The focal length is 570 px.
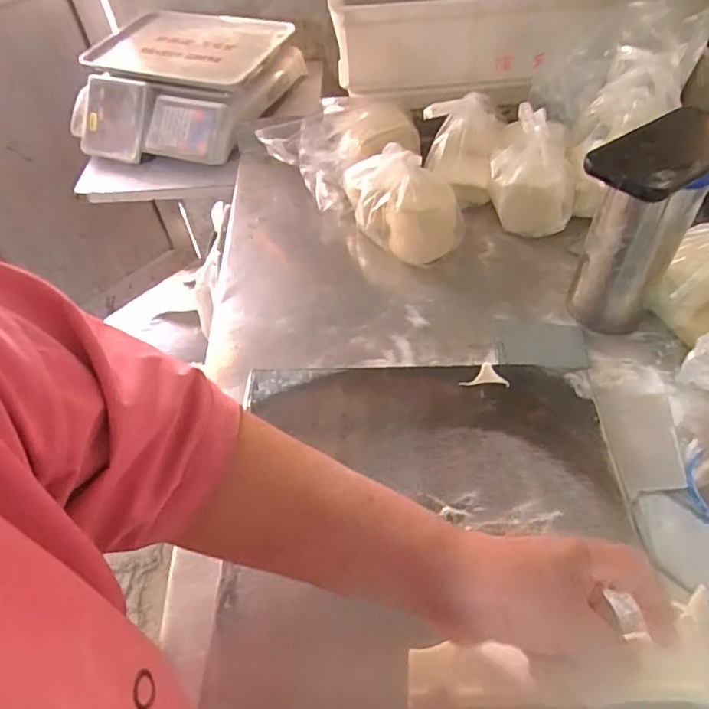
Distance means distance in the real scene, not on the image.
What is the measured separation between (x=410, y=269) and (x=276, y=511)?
0.519 meters

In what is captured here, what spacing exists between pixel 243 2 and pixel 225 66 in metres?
0.240

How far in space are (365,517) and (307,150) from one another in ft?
2.279

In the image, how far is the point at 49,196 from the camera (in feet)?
4.735

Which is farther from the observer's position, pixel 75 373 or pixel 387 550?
pixel 387 550

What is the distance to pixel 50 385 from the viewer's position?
0.796 feet

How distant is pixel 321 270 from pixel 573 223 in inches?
14.00

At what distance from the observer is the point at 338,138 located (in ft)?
2.798

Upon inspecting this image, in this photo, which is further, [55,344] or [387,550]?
[387,550]

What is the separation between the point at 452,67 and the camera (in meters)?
0.865

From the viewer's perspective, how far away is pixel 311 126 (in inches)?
33.60

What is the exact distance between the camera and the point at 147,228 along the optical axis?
5.346 ft

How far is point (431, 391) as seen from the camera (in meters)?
0.601

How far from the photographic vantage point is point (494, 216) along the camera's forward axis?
0.818 meters

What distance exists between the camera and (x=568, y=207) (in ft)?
2.519

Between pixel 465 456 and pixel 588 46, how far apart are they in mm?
663

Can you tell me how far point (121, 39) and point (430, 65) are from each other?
0.644 metres

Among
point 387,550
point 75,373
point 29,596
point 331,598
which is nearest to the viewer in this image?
point 29,596

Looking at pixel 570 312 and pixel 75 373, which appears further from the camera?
pixel 570 312

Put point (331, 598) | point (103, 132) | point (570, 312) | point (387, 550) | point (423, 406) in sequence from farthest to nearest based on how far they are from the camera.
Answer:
point (103, 132)
point (570, 312)
point (423, 406)
point (331, 598)
point (387, 550)

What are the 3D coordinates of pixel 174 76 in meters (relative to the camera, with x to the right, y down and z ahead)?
(-0.311, -0.481, 0.983)

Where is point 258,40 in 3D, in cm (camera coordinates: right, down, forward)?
(-18.2, -59.7, 107.7)

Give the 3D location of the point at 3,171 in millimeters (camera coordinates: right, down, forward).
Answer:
(-846, -440, 1367)
